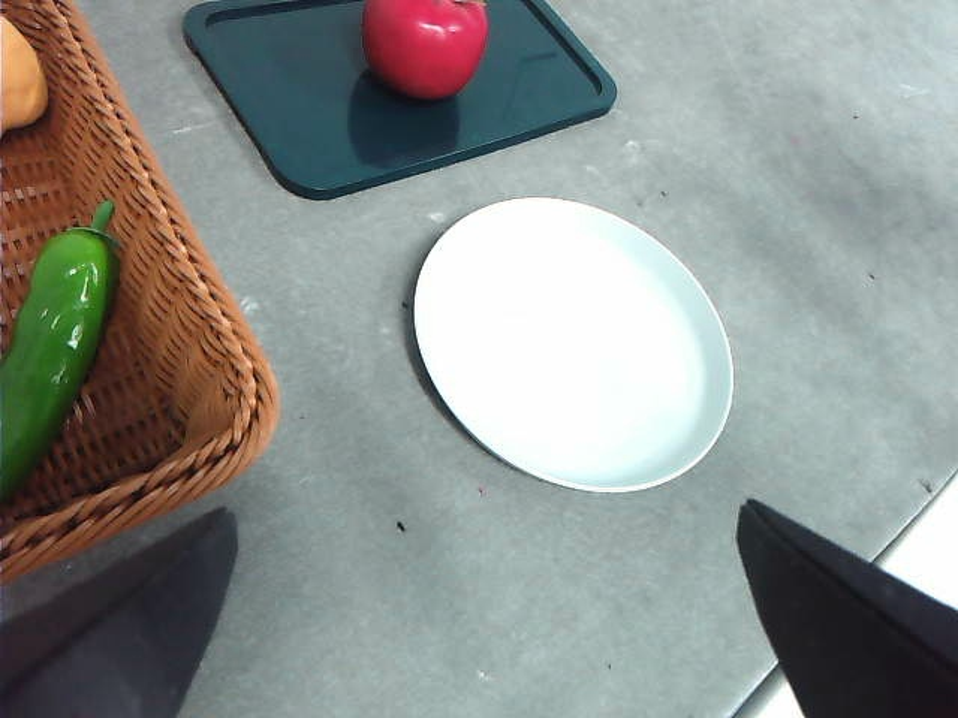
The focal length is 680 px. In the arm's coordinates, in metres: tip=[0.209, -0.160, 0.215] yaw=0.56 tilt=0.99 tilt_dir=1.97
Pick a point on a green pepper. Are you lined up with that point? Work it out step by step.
Green pepper: at (51, 337)
Going straight down, the gripper lands at: (383, 699)
Gap right in the image ≈ -0.149 m
Gap up in the image ≈ 0.118 m
Image right, in the arm's axes = (cos(yaw), sin(yaw)) = (cos(0.56), sin(0.56)) = (0.847, 0.531)
Image up, in the arm's axes = (-sin(yaw), cos(yaw)) = (-0.531, 0.847)
Move = gap right * image right + gap up * image up = -0.149 * (0.847, 0.531) + 0.118 * (-0.531, 0.847) = (-0.189, 0.021) m
Target = tip + move = (0.209, -0.160) + (-0.189, 0.021) = (0.020, -0.139) m
Length of the move = sqrt((-0.189)^2 + 0.021^2) = 0.190 m
Lined up (within 0.02 m)? 0.190 >= 0.02, so no
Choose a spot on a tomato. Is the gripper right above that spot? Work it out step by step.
Tomato: at (424, 42)
Going straight down, the gripper lands at: (383, 699)
Gap right in the image ≈ -0.015 m, after correcting for the viewing angle (in raw pixels, the point is right of the landing spot)
Gap up in the image ≈ 0.340 m
Image right, in the arm's axes = (cos(yaw), sin(yaw)) = (cos(0.56), sin(0.56)) = (0.847, 0.531)
Image up, in the arm's axes = (-sin(yaw), cos(yaw)) = (-0.531, 0.847)
Move = gap right * image right + gap up * image up = -0.015 * (0.847, 0.531) + 0.340 * (-0.531, 0.847) = (-0.193, 0.280) m
Target = tip + move = (0.209, -0.160) + (-0.193, 0.280) = (0.016, 0.120) m
Length of the move = sqrt((-0.193)^2 + 0.280^2) = 0.340 m
Lined up (within 0.02 m)? 0.340 >= 0.02, so no
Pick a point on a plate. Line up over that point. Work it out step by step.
Plate: at (574, 343)
Going straight down, the gripper lands at: (383, 699)
Gap right in the image ≈ 0.091 m
Gap up in the image ≈ 0.184 m
Image right, in the arm's axes = (cos(yaw), sin(yaw)) = (cos(0.56), sin(0.56)) = (0.847, 0.531)
Image up, in the arm's axes = (-sin(yaw), cos(yaw)) = (-0.531, 0.847)
Move = gap right * image right + gap up * image up = 0.091 * (0.847, 0.531) + 0.184 * (-0.531, 0.847) = (-0.021, 0.204) m
Target = tip + move = (0.209, -0.160) + (-0.021, 0.204) = (0.188, 0.044) m
Length of the move = sqrt((-0.021)^2 + 0.204^2) = 0.205 m
Already lined up (within 0.02 m)? 0.205 >= 0.02, so no
